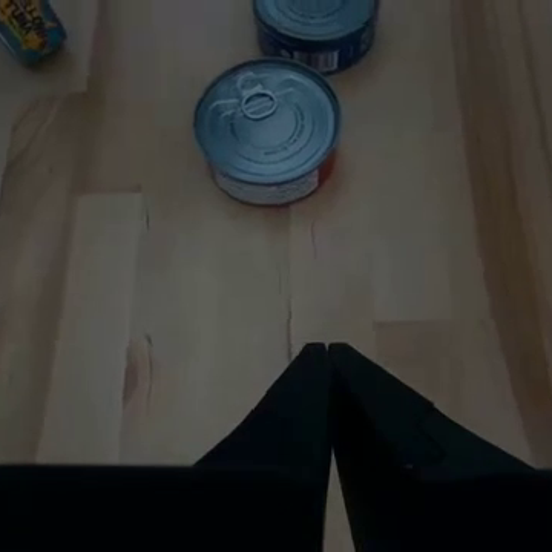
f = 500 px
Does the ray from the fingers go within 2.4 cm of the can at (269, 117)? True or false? False
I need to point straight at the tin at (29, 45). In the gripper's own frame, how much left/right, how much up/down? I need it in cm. Move the gripper 17.9 cm left and 8.6 cm up.
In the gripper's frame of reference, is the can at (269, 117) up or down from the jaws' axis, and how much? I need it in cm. The gripper should go 4.2 cm up.
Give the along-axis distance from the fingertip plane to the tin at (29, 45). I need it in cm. Estimated 26.9 cm.
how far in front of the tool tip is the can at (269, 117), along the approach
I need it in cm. Something like 20.9 cm.
